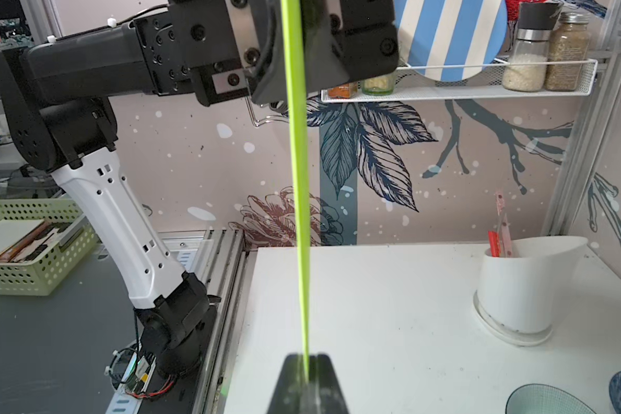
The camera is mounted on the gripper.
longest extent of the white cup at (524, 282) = 6.4 in
